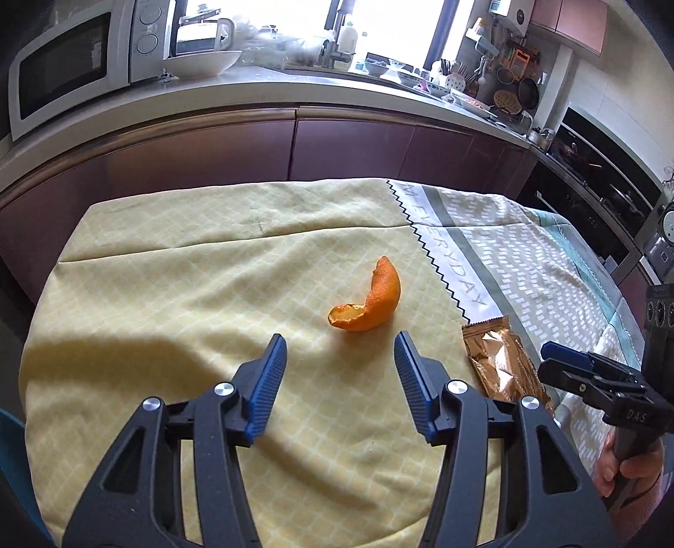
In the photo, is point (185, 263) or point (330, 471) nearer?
point (330, 471)

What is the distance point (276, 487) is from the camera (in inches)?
3.68

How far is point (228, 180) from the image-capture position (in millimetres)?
429

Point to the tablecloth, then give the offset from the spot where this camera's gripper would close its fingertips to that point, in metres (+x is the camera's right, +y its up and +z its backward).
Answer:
(169,304), offset (-0.110, 0.015, -0.010)

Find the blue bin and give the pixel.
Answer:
[11, 455]

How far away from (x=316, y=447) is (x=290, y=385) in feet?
0.12

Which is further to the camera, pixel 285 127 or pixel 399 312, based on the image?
pixel 285 127

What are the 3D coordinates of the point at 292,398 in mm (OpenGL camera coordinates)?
(-25, -68, -127)

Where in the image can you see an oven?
(598,169)

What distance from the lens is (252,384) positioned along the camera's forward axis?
0.08 meters

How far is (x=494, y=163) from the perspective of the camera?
96.6cm

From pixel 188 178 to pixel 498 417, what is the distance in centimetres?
49.4

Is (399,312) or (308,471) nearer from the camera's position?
(308,471)

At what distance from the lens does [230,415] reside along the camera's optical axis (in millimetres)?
67

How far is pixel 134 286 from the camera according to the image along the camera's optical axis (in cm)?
14.3

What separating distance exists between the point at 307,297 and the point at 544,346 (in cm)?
21.6

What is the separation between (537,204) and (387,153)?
113.0 cm

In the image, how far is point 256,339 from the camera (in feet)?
0.46

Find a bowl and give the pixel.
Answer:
[202,63]

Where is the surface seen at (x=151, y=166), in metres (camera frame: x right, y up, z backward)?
(-0.310, 0.176, -0.320)

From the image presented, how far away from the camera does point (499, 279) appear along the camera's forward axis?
0.789ft

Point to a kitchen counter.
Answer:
(295, 91)

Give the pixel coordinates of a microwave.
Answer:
(80, 63)
